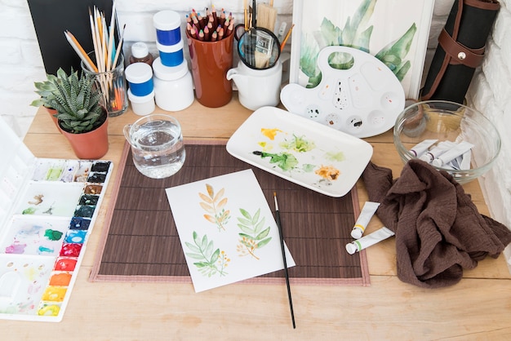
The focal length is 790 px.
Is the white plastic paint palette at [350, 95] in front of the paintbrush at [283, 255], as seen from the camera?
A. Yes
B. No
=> B.
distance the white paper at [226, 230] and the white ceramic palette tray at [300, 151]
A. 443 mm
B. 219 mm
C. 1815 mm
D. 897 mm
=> B.
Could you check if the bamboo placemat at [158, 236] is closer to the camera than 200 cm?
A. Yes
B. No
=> A.
